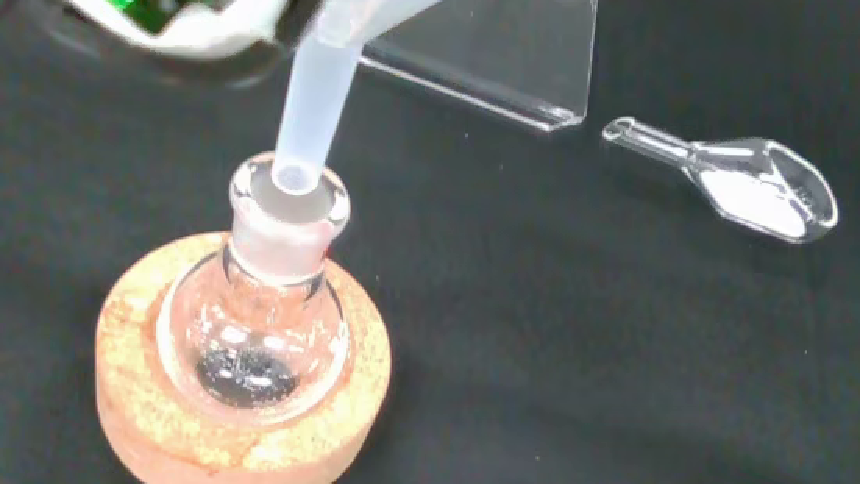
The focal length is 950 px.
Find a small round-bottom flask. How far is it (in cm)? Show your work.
Position in the image: (252, 325)
Endpoints: (191, 268), (343, 319)
Size in pixels = sqrt((343 - 191)^2 + (319 - 268)^2) = 160 px
Actual size ≈ 4.2 cm
Distance = focal length * actual size / size in pixels = 950 * 4.2 / 160 = 24.9 cm
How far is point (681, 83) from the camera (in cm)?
44.6
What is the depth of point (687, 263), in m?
0.385
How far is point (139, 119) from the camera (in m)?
0.328
